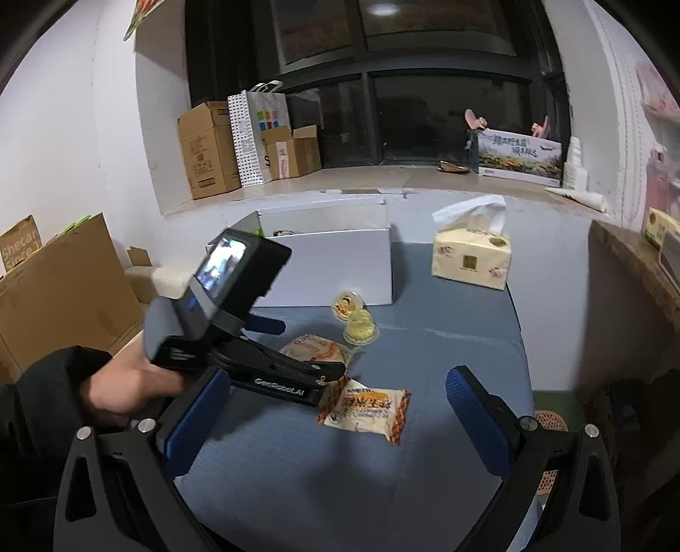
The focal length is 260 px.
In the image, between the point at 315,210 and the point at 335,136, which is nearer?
the point at 315,210

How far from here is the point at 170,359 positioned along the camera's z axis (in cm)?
13.6

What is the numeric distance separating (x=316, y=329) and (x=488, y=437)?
0.303 m

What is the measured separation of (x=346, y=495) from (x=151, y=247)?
124.7 cm

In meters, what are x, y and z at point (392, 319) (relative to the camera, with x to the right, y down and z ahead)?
(0.080, 0.036, 0.355)

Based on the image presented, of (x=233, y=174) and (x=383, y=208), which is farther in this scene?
(x=233, y=174)

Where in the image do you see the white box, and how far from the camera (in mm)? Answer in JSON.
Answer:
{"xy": [332, 263], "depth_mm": 362}

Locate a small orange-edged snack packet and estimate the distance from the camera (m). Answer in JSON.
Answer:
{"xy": [366, 410], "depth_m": 0.221}

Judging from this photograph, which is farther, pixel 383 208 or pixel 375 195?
pixel 375 195

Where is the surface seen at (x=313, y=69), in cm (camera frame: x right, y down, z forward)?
(-9.4, -96.5, 81.3)

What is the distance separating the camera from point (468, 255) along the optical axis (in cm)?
37.6

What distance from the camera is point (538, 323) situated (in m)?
0.536

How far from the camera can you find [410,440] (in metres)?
0.205

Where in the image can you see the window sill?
(382, 180)

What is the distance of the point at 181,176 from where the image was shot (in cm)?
89.1

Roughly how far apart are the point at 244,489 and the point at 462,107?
121.7 centimetres

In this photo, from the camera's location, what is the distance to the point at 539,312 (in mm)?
521

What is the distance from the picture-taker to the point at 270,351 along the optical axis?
200mm

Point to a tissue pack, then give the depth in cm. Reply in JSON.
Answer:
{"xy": [472, 255], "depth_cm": 37.3}

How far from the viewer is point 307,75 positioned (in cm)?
83.6

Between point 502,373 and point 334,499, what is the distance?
0.728 ft
